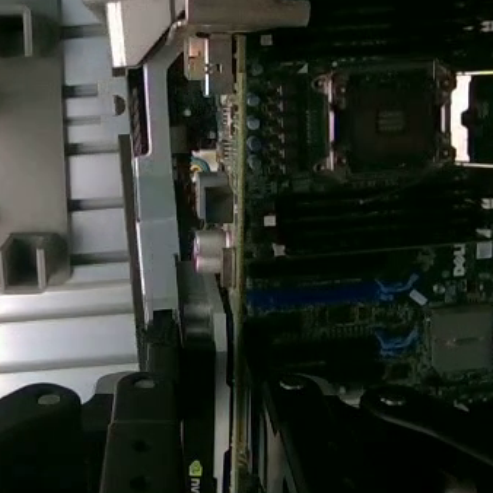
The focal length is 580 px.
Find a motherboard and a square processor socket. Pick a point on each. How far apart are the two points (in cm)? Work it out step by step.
Motherboard: pixel (407, 158), depth ≈ 38.5 cm
Square processor socket: pixel (388, 110), depth ≈ 37.9 cm
Offset in the image plane ≈ 3.5 cm
Depth offset = 38.5 − 37.9 = 0.6 cm
Straight-line distance = √(offset in the image plane² + depth offset²) = √(3.5² + 0.6²) = 3.6 cm
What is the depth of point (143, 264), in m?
0.24
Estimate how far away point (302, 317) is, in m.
0.40
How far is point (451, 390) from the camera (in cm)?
41.7
